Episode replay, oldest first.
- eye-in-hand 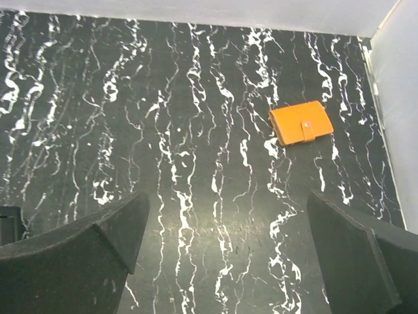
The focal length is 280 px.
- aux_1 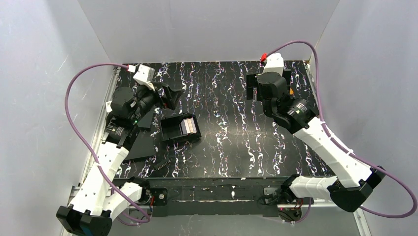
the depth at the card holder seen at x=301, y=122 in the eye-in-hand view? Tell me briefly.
53.0 centimetres.

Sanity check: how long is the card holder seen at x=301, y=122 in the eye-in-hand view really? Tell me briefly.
Around 11.1 centimetres long.

